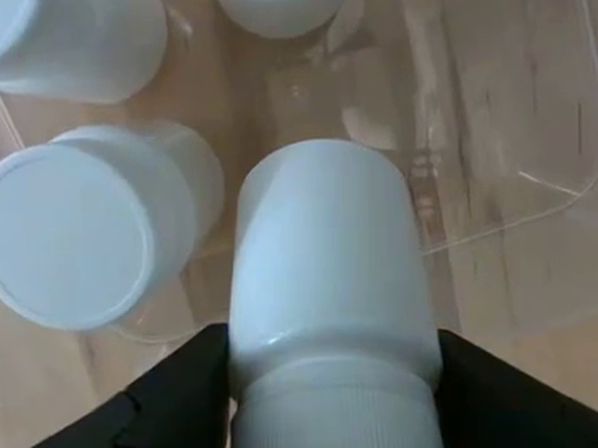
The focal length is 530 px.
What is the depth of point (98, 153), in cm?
10.5
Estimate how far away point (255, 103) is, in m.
0.180
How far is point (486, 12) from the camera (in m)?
0.171
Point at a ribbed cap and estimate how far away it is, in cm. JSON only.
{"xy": [338, 443], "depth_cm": 7.7}
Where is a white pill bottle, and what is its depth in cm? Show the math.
Pixel: (331, 294)
Endpoints: (230, 337), (437, 337)
Apparent size = 437 − 230 = 207 px
Real size ≈ 3.7 cm
Depth = focal length × real size / apparent size = 530 × 3.7 / 207 = 9.5 cm
